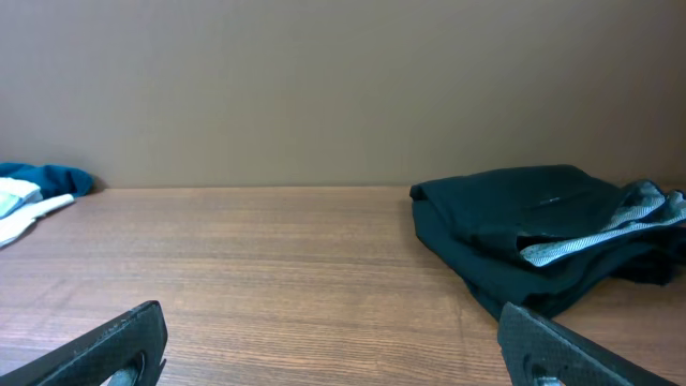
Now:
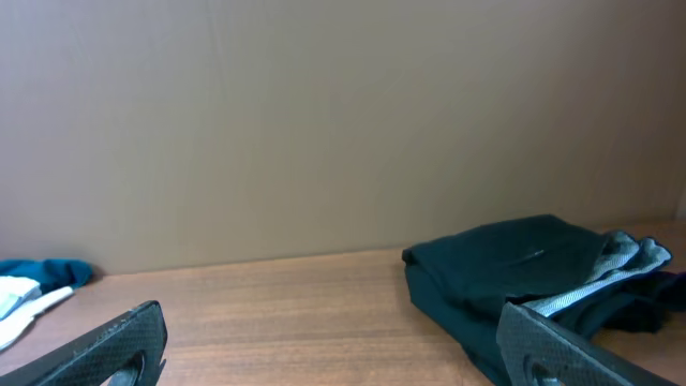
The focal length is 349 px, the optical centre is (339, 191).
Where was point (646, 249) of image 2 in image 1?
[672, 203]
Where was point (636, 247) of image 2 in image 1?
[661, 199]
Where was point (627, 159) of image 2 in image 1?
[665, 113]
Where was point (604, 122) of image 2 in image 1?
[649, 69]
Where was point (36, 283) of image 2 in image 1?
[37, 187]
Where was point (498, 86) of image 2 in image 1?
[540, 15]
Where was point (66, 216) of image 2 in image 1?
[66, 122]
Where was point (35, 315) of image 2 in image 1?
[37, 217]
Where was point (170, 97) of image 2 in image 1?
out of view
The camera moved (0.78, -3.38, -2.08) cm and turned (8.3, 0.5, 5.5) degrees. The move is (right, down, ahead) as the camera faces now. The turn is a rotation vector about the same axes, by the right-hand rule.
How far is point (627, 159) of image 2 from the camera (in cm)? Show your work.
In image 1: (665, 113)
Lens distortion: small
Corrected for the turn = (665, 113) rotated by (-8.3, -0.5, -5.5) degrees = (644, 136)
Parallax in y = 136 − 159 = -23 px
Pixels from centre = 136 − 191 = -55 px
Depth = (focal length × move down − pixels from centre × move ahead) ÷ parallax = (349 × (-3.38) − (-55) × (-2.08)) ÷ (-23) = (-1179.62 − 114.4) ÷ (-23) = -1294.02 ÷ (-23) = 56.3 cm
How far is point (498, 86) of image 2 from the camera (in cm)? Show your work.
In image 1: (540, 15)
Lens distortion: small
Corrected for the turn = (540, 15) rotated by (-8.3, -0.5, -5.5) degrees = (509, 58)
Parallax in y = 58 − 86 = -28 px
Pixels from centre = 58 − 191 = -133 px
Depth = (focal length × move down − pixels from centre × move ahead) ÷ parallax = (349 × (-3.38) − (-133) × (-2.08)) ÷ (-28) = (-1179.62 − 276.64) ÷ (-28) = -1456.26 ÷ (-28) = 52.0 cm
